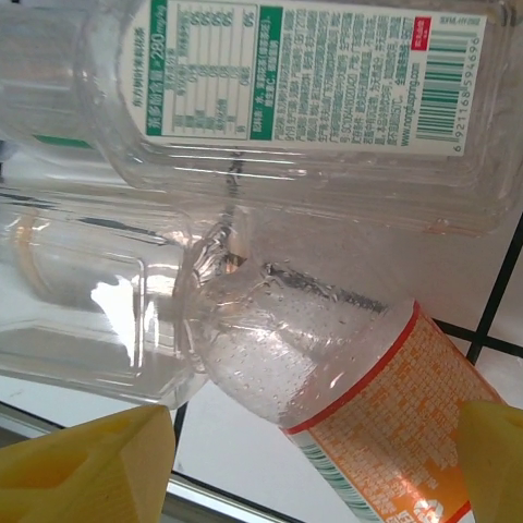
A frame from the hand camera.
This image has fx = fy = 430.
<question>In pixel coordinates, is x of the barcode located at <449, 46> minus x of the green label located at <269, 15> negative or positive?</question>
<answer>positive</answer>
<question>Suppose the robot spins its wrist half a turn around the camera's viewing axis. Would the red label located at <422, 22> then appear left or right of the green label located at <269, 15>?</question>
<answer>left</answer>
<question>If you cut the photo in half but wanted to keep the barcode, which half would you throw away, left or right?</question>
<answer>left</answer>
